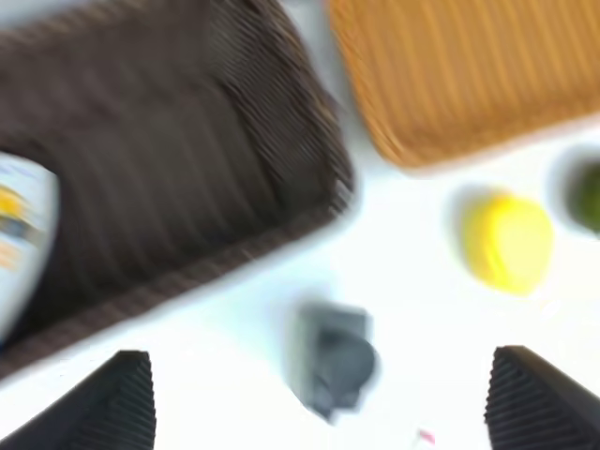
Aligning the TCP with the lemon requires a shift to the right.
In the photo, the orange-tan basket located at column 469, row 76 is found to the right of the gripper.
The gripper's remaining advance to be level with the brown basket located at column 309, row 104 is twenty-six centimetres.
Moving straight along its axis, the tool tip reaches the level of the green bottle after sixteen centimetres.
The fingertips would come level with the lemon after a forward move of twenty-eight centimetres.
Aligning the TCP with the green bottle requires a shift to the right.
